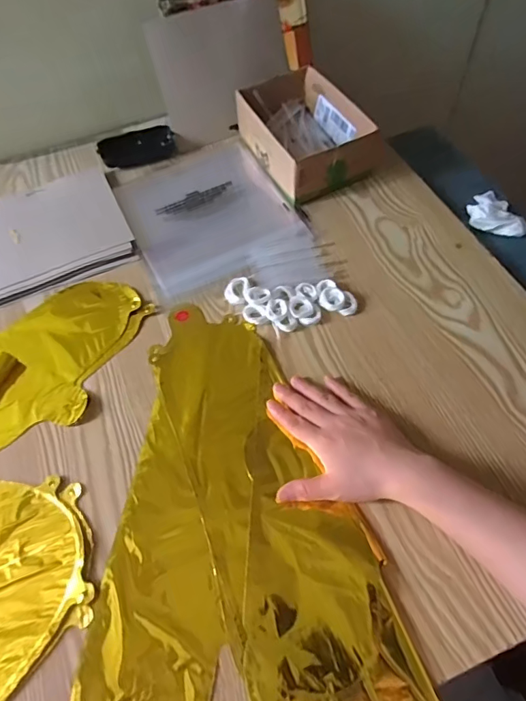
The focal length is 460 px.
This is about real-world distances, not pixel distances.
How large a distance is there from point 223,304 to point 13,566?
330 millimetres

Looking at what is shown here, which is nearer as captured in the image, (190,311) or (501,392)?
(501,392)

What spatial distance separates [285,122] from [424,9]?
0.410 m

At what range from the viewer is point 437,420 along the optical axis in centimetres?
45.3

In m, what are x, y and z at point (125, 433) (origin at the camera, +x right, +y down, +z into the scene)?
(-0.141, 0.085, 0.469)

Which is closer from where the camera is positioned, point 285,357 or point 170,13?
point 285,357

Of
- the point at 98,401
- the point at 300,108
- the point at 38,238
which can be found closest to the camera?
the point at 98,401

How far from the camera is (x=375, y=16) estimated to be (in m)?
0.828

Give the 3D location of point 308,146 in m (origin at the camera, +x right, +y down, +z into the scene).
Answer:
(0.065, -0.291, 0.648)

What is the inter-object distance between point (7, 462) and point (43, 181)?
43.5cm

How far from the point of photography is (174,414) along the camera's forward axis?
18.57 inches

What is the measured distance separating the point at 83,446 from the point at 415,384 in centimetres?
34.6

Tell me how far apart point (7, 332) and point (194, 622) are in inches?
15.04

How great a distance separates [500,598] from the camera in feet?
1.214

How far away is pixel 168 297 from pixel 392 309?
266mm

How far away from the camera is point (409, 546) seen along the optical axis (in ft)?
1.300

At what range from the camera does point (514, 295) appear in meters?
0.526

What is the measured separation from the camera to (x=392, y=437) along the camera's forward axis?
0.417 meters

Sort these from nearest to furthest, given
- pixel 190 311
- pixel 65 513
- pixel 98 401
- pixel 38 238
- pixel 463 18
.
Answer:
pixel 65 513, pixel 98 401, pixel 190 311, pixel 38 238, pixel 463 18

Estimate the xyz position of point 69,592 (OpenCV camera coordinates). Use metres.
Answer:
(-0.164, 0.204, 0.388)

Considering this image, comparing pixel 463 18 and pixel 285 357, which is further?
pixel 463 18

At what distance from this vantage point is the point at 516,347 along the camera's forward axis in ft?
1.609

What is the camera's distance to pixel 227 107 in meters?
0.700
